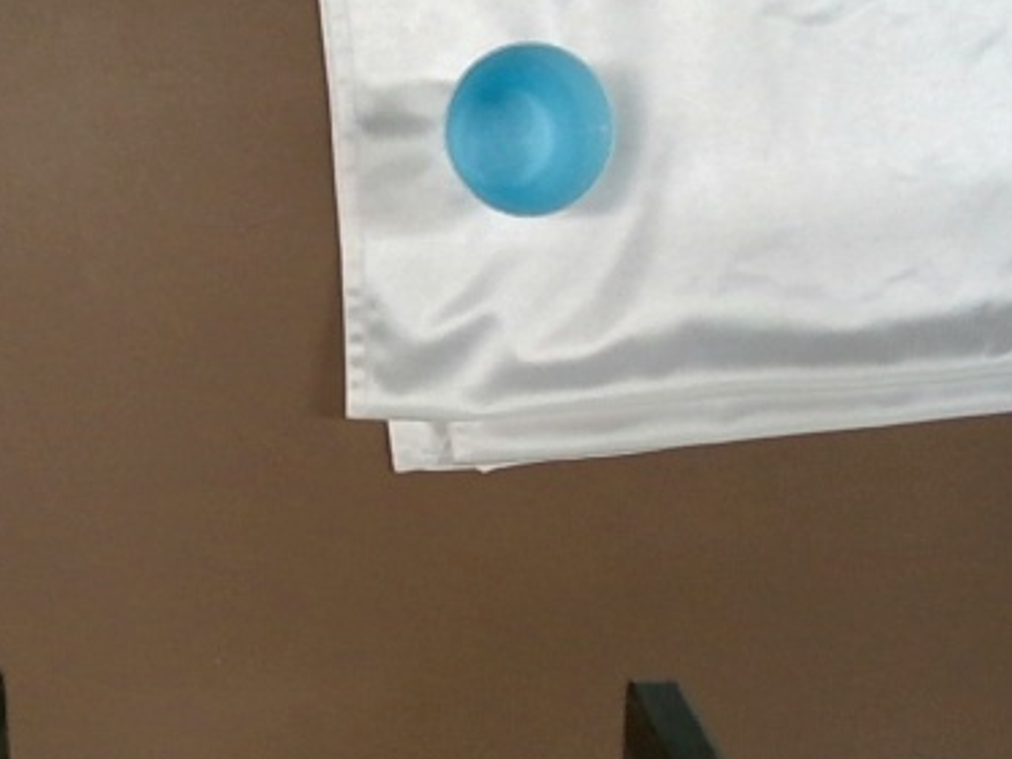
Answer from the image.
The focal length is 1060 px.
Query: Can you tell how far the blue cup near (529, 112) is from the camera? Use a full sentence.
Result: Seen from the camera, the blue cup near (529, 112) lies at a depth of 45.3cm.
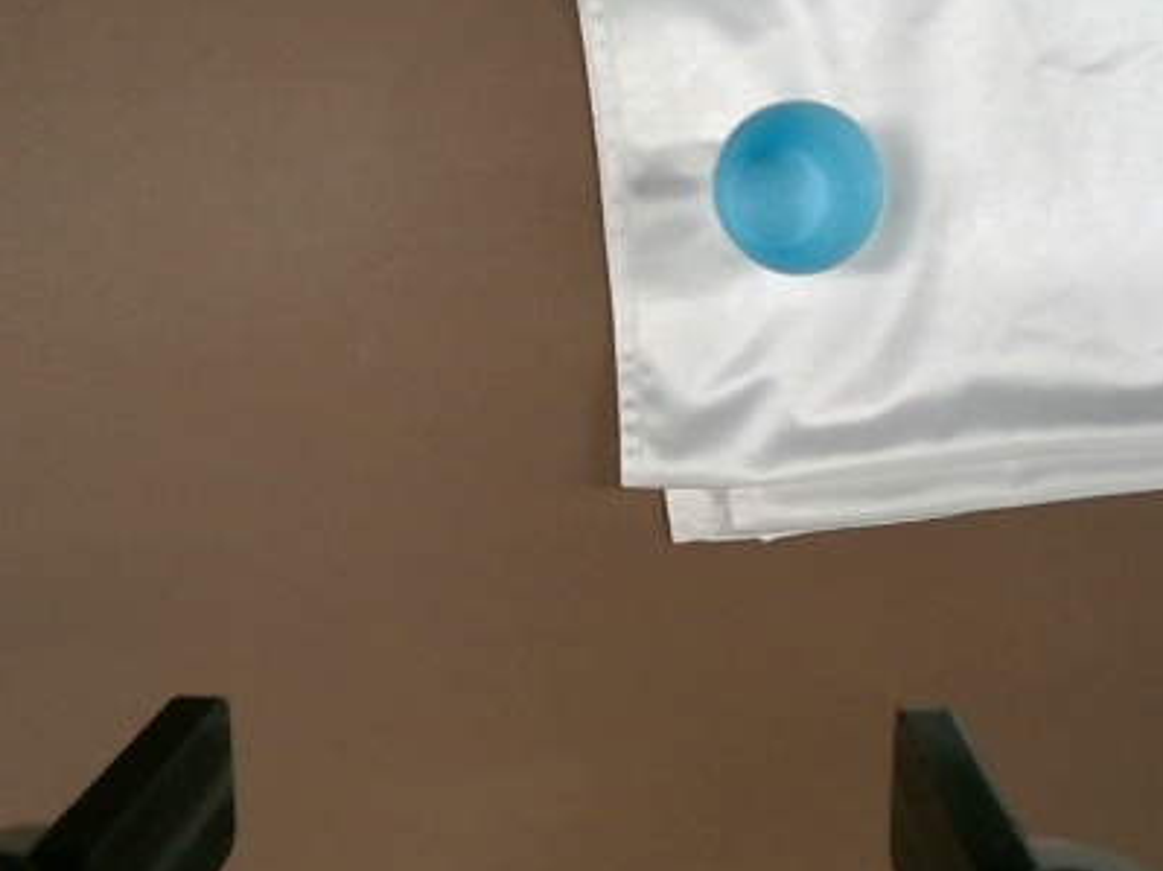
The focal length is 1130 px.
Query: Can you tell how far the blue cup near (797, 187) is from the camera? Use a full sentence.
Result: Seen from the camera, the blue cup near (797, 187) lies at a depth of 47.9cm.
